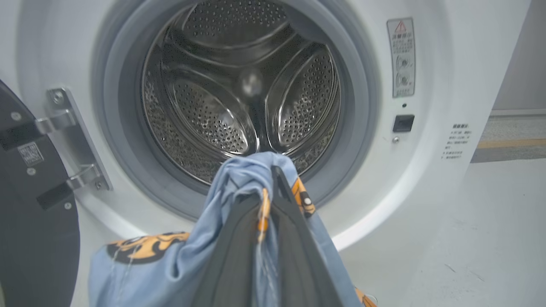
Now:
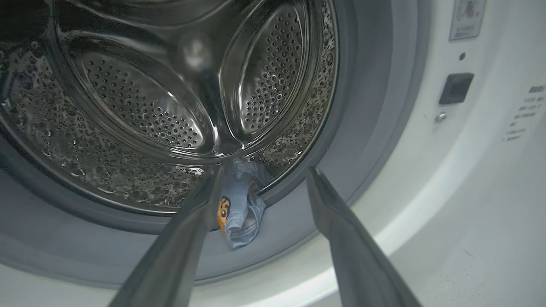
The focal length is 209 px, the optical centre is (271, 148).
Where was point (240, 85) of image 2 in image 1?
[281, 107]
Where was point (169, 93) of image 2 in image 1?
[228, 110]
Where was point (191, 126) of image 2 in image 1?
[240, 136]
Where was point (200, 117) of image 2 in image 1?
[247, 129]
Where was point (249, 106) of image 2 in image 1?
[286, 124]
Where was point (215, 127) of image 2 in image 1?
[258, 138]
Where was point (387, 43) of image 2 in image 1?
[353, 99]
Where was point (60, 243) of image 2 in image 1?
[171, 191]
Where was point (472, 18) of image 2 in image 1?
[407, 85]
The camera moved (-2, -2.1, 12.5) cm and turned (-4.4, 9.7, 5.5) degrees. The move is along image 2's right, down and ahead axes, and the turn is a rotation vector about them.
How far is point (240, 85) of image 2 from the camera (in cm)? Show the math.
Same point in image 1: (281, 107)
Lens distortion: small
With the camera's turn undone = (281, 107) rotated by (4.4, -9.7, -5.5) degrees = (240, 91)
Disparity in y = 91 - 85 = 6 px, too small to triangulate
Estimated depth ~ 45.5 cm
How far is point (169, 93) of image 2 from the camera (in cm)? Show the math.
Same point in image 1: (228, 110)
Lens distortion: small
With the camera's turn undone = (228, 110) rotated by (4.4, -9.7, -5.5) degrees = (184, 97)
Disparity in x = 184 - 169 = 15 px
Pixels from centre = 184 - 271 = -87 px
Depth = (focal length * move right - pixels from centre * move ahead) / disparity = (209 * (-2) - (-87) * 12.5) / 15 = (-418 - (-1087.5)) / 15 = 669.5 / 15 = 44.6 cm
